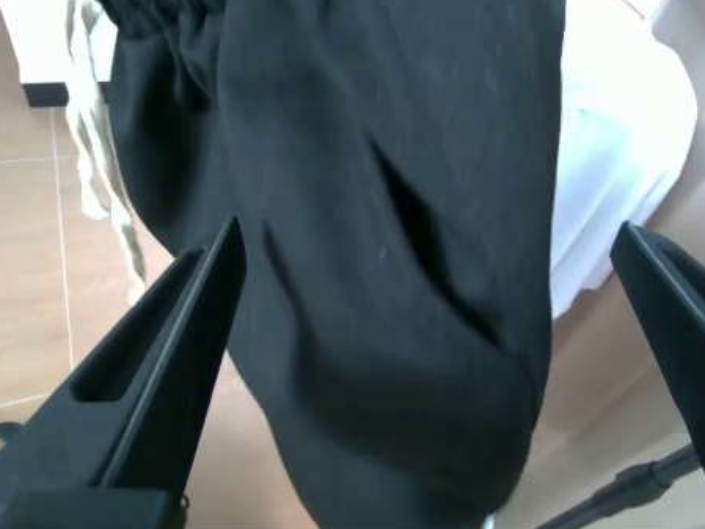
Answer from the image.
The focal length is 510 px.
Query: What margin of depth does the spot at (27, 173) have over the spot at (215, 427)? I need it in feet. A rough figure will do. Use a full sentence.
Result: Depth-wise, the spot at (27, 173) exceeds the spot at (215, 427) by 1ft.
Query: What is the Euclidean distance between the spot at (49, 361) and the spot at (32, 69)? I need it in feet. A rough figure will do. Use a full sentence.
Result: In the real scene, the spot at (49, 361) and the spot at (32, 69) are separated by 3ft, point to point.
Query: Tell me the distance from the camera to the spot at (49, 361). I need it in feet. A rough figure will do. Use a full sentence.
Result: Seen from the camera, the spot at (49, 361) lies at a depth of 4ft.
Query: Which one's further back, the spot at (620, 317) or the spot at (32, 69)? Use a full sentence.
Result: Checking the spot at (620, 317) against the spot at (32, 69), the farther from the camera turns out to be the spot at (32, 69).
